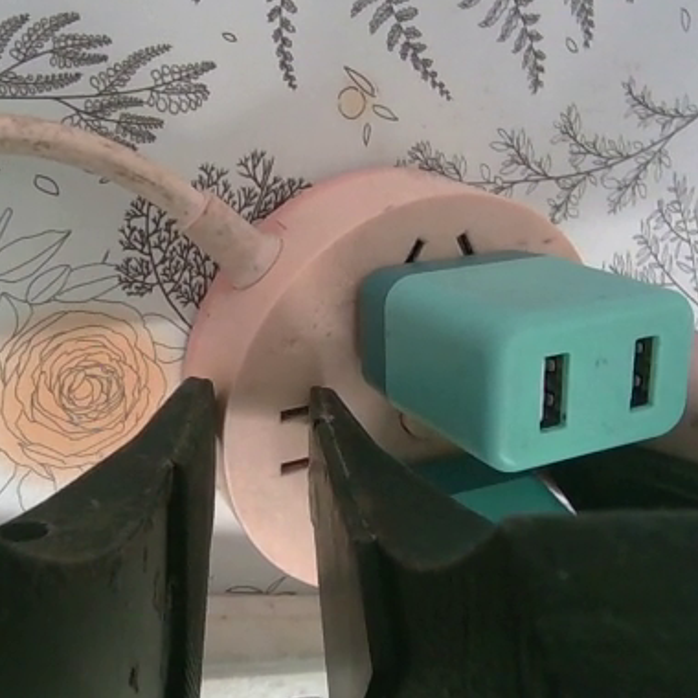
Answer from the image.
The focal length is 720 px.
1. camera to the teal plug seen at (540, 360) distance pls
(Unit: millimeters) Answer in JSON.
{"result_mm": 106}
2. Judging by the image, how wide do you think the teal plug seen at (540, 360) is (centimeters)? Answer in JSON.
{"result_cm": 5.6}
